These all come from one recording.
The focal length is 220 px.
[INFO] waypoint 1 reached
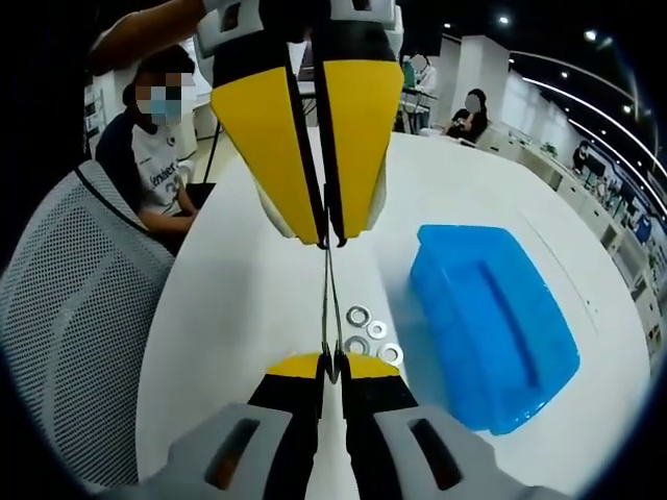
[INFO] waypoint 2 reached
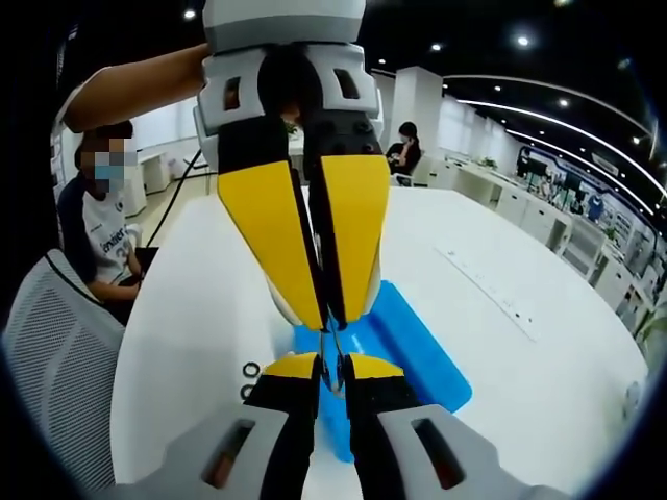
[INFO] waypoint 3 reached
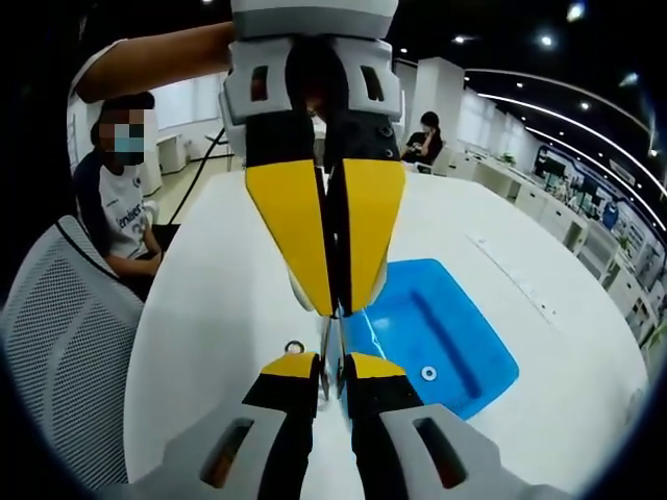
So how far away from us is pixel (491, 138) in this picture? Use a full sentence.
The z-distance from the camera to pixel (491, 138) is 385.4cm.
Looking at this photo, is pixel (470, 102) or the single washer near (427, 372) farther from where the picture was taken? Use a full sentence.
From the camera's viewpoint, the farther of pixel (470, 102) and the single washer near (427, 372) is pixel (470, 102).
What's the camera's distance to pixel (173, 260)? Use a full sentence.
The z-distance from the camera to pixel (173, 260) is 26.6cm.
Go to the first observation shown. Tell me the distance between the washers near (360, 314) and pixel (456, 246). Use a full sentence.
A string stretched from the washers near (360, 314) to pixel (456, 246) would measure 11.3cm.
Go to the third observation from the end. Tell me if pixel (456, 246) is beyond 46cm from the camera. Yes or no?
no
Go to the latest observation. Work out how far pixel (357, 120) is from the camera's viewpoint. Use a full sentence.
From the look of it, pixel (357, 120) is 6.8cm from the camera.
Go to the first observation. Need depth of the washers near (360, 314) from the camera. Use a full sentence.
Measured from the camera, the washers near (360, 314) are 17.2cm away.
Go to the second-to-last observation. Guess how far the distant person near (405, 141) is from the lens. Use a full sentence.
The depth at the distant person near (405, 141) is 206.0cm.
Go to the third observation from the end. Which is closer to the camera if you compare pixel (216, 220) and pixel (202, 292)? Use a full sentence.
Looking at pixel (216, 220) and pixel (202, 292), what sits nearer the lens is pixel (202, 292).
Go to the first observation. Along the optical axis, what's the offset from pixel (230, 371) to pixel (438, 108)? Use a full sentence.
Pixel (438, 108) is more remote from the camera than pixel (230, 371) by 300.2cm.
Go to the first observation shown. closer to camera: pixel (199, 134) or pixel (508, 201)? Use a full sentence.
Measured from the camera, the closer of pixel (199, 134) and pixel (508, 201) is pixel (508, 201).
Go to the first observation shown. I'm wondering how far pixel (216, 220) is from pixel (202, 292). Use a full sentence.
Pixel (202, 292) and pixel (216, 220) are 11.1cm apart.
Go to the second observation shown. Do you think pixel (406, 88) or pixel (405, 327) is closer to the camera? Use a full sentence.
Measured from the camera, the closer of pixel (406, 88) and pixel (405, 327) is pixel (405, 327).
